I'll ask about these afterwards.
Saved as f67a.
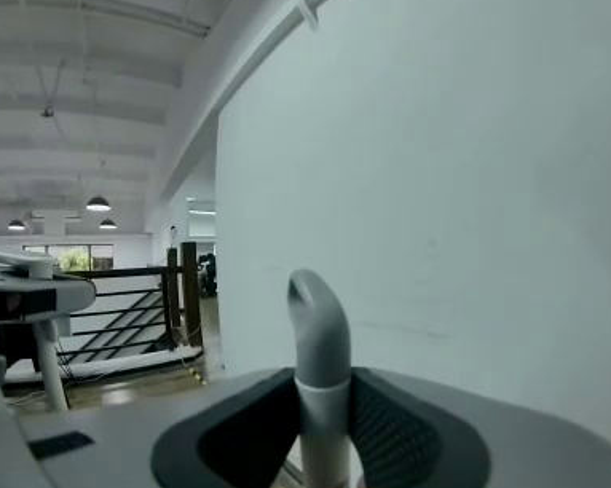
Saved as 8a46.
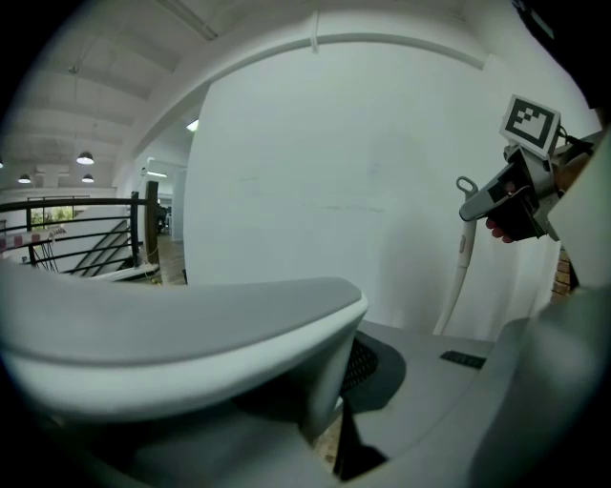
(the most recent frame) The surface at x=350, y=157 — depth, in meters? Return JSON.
{"answer_m": 0.57}
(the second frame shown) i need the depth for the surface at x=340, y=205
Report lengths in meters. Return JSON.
{"answer_m": 0.61}
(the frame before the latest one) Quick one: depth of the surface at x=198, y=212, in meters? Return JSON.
{"answer_m": 5.29}
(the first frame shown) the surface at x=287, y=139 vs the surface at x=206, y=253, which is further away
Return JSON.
{"answer": "surface at x=206, y=253"}
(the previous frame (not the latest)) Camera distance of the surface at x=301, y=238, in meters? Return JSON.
{"answer_m": 0.83}
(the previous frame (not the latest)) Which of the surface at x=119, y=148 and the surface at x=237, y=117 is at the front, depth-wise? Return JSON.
{"answer": "surface at x=237, y=117"}
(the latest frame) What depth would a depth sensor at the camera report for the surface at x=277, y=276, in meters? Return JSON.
{"answer_m": 0.74}
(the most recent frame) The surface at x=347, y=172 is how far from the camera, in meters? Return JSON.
{"answer_m": 0.59}
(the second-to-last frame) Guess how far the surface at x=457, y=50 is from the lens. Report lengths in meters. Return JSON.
{"answer_m": 0.40}
